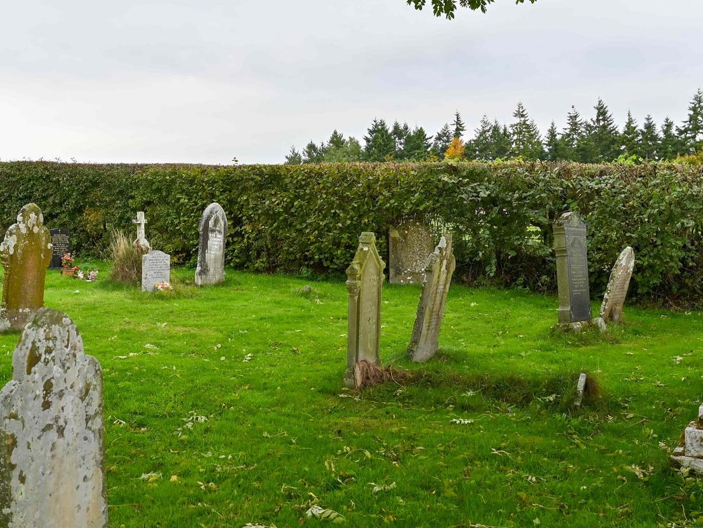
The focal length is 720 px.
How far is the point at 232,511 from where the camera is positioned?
4.55 m

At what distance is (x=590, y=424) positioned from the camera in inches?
256

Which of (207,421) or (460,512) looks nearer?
(460,512)

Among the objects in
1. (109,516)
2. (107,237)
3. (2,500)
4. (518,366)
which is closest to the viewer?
(2,500)

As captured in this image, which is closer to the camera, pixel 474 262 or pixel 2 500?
pixel 2 500

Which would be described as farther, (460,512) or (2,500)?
(460,512)

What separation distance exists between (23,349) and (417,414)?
4179 mm

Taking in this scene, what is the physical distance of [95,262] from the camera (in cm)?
1974

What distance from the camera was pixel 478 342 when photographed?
10123mm

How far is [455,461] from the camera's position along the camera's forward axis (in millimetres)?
5553

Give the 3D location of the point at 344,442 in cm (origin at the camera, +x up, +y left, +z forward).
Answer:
(-148, 6, 592)

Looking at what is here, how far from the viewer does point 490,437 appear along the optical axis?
6.12 metres

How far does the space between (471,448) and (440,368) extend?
2.35 m

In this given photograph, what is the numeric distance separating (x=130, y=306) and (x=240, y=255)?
564 cm

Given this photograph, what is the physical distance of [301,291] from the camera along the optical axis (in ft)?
48.5

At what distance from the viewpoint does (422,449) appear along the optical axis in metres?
5.82

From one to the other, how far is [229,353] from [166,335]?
4.74 ft

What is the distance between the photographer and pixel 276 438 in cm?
598

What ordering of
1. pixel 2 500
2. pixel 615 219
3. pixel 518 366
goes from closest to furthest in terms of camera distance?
1. pixel 2 500
2. pixel 518 366
3. pixel 615 219

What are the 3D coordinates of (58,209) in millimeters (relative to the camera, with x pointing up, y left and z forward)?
(1604, 8699, 21056)

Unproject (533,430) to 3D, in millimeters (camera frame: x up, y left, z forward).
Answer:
(-1459, -1583, 6326)

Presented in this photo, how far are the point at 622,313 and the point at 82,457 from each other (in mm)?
10255

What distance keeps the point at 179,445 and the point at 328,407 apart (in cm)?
165
